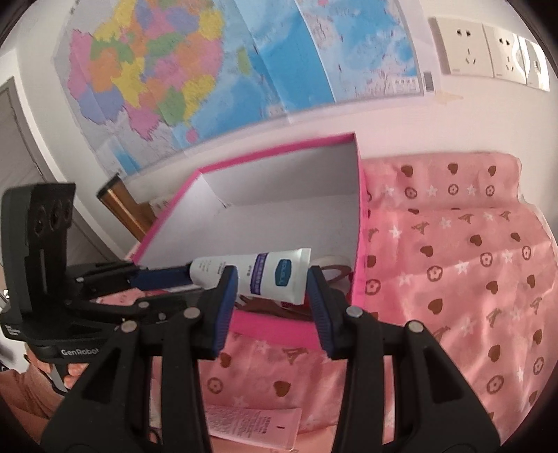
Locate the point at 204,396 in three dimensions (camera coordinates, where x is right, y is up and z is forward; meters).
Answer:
(-0.078, -0.211, 0.179)

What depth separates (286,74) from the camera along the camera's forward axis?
0.823ft

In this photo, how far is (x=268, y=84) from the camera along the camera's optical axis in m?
0.269

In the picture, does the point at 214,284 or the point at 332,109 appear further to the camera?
the point at 332,109

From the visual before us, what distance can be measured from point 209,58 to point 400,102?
0.956ft

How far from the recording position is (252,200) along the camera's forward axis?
0.408m

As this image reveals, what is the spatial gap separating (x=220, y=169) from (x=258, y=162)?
0.079 meters

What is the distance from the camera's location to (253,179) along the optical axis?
1.200ft

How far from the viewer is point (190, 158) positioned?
0.427 metres

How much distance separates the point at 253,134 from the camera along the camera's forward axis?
13.46 inches

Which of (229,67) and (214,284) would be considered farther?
(229,67)

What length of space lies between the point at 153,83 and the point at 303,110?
299mm

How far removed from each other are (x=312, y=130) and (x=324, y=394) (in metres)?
0.340

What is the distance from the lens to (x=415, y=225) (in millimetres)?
243

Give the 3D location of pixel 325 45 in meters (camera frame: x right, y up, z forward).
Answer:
(0.071, 0.224, 0.203)

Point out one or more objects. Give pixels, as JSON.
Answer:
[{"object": "pink tube", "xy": [251, 425]}]

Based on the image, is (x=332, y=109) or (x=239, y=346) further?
(x=332, y=109)

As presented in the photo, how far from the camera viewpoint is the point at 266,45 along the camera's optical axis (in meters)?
0.225
